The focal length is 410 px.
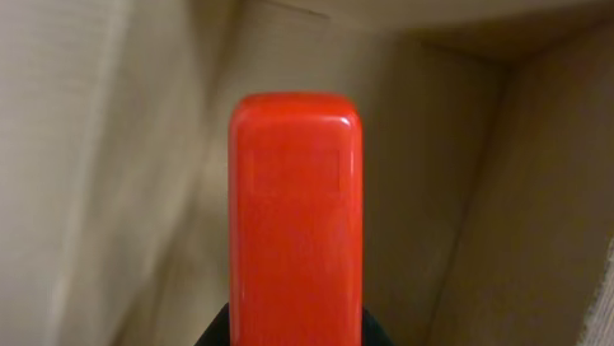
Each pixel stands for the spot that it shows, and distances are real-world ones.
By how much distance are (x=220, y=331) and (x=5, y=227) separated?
0.077 m

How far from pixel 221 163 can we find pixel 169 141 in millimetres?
50

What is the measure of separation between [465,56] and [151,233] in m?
0.159

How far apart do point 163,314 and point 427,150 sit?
155 mm

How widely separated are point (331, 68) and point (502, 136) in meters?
0.083

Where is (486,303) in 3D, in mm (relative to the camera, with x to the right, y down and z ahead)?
(67, 49, 154)

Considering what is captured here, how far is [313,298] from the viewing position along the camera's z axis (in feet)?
0.202

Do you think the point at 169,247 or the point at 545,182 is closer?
the point at 545,182

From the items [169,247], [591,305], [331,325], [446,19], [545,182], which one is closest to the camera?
[331,325]

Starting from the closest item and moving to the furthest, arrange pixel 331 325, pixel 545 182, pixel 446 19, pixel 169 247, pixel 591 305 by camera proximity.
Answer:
pixel 331 325 < pixel 591 305 < pixel 545 182 < pixel 446 19 < pixel 169 247

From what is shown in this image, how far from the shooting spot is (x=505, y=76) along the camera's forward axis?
19.3cm

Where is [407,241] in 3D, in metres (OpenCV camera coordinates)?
(0.049, 0.033, 0.203)

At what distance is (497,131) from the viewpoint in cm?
18.8

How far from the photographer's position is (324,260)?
61mm

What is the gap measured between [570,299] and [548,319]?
10 mm

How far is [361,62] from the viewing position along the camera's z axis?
0.196 m

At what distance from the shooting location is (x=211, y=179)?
204 millimetres

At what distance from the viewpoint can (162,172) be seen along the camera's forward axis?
0.509ft

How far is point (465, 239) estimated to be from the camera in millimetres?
193

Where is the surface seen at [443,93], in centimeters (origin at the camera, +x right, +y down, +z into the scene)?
(6.4, -3.8, 19.6)

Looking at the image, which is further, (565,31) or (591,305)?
(565,31)

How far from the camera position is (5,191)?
110 mm

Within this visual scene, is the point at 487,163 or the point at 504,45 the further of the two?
the point at 487,163
